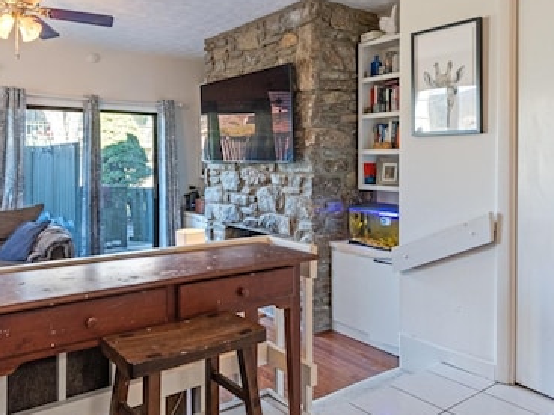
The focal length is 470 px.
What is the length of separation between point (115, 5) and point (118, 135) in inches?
82.7

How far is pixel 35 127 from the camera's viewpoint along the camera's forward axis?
4.89 metres

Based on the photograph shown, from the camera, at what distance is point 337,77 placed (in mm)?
3858

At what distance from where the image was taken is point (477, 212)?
8.52ft

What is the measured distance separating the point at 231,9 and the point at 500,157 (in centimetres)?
258

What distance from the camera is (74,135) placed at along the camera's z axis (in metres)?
5.16

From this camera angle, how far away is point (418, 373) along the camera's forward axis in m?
2.79

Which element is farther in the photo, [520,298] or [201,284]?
[520,298]

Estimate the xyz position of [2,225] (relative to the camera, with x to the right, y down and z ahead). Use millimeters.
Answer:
(-2417, 153, 4008)

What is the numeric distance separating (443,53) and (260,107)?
1.90 meters

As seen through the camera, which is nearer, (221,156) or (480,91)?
(480,91)

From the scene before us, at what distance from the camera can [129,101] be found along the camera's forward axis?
5.46m

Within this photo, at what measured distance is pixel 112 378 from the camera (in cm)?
200

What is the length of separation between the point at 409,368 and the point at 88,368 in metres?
1.93

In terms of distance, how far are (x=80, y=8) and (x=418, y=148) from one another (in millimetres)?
2966

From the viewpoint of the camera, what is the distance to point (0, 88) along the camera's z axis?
178 inches

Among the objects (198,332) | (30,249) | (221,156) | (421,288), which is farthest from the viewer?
(221,156)

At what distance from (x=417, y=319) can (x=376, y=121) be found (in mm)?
1757

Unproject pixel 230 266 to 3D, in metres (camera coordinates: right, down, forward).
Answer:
(-0.19, 0.22, 1.87)

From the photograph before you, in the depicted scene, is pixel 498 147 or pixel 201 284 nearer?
pixel 201 284

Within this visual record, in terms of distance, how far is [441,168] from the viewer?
8.99 ft

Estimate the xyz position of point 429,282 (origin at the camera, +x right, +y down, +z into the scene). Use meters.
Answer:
(0.87, 0.42, 2.90)

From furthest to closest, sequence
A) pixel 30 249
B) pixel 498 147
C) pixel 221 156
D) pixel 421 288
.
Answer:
1. pixel 221 156
2. pixel 30 249
3. pixel 421 288
4. pixel 498 147
